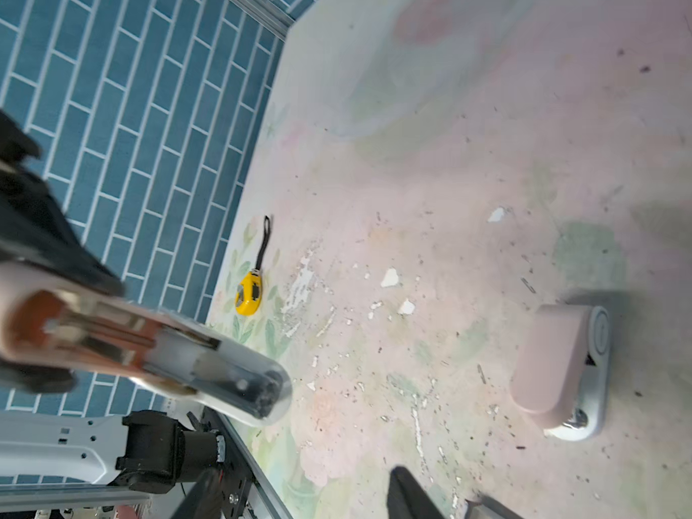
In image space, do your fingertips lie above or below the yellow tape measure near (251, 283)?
below
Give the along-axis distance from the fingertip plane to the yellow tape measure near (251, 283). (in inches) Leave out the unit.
16.4
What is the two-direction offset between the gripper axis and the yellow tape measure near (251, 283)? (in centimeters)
left: 6.7; down: 14.3
